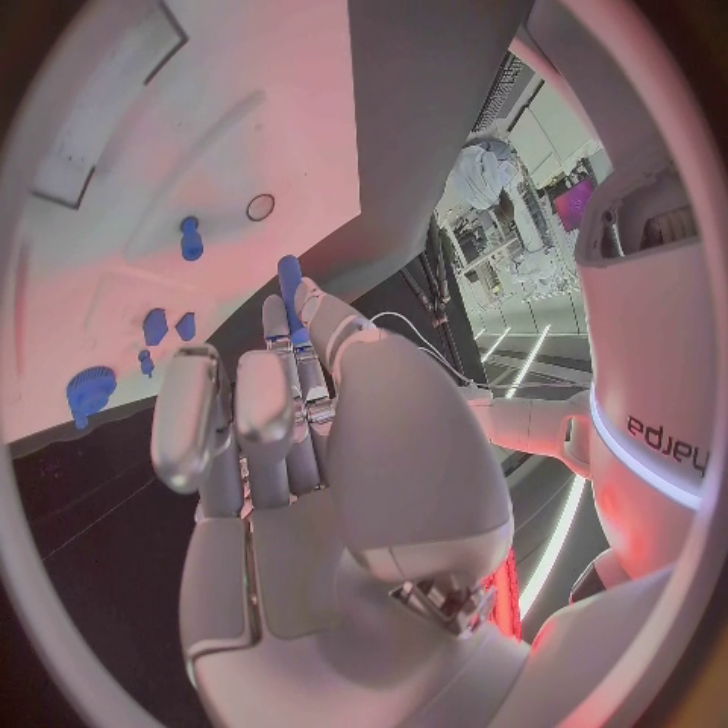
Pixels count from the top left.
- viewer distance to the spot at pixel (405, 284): 66.7 centimetres
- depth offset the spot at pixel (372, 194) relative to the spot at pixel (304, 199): 5.2 centimetres
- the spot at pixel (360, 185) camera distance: 17.3 centimetres
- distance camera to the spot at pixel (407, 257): 54.9 centimetres
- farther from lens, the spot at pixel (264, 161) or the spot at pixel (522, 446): the spot at pixel (522, 446)
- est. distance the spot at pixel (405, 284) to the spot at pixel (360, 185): 52.5 centimetres
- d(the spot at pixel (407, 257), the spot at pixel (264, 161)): 51.9 centimetres
